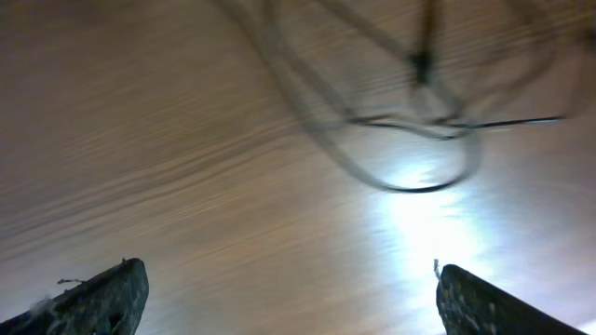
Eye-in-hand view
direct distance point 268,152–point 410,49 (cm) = 15
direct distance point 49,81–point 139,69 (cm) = 7
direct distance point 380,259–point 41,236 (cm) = 33
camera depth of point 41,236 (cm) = 28
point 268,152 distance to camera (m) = 0.27
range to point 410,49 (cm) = 25
